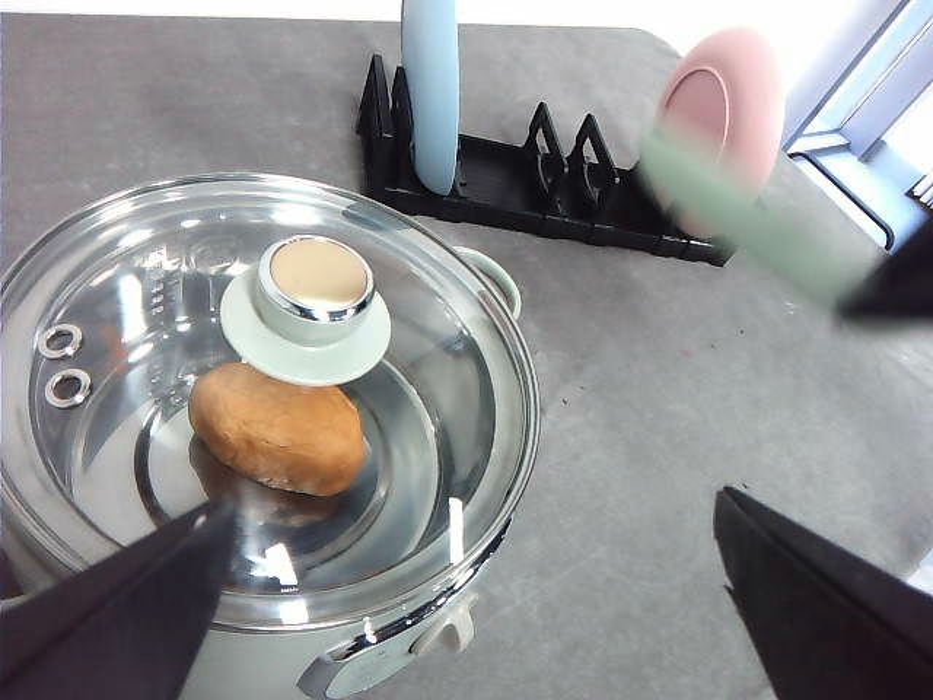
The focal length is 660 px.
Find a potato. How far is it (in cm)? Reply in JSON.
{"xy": [293, 438], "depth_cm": 32.7}
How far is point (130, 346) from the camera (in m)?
0.351
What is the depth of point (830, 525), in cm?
55.9
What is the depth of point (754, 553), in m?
0.097
